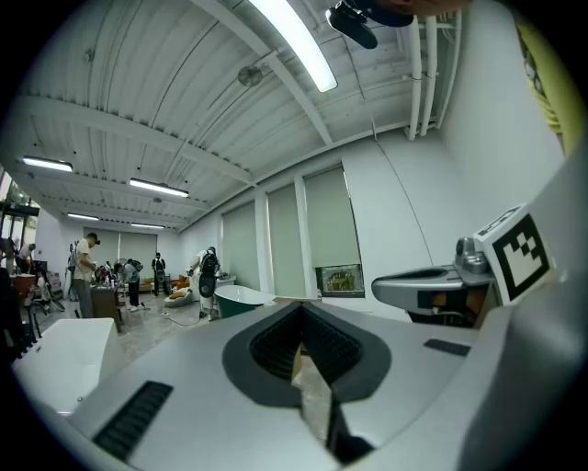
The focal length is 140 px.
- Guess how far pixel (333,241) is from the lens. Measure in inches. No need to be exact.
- 80 in
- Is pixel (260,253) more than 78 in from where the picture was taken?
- yep
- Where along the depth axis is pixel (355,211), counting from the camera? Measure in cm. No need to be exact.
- 180 cm
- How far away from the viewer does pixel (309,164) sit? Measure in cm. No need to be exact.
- 224 cm
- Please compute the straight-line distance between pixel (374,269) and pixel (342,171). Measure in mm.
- 1547 mm
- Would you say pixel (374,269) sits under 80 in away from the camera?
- yep
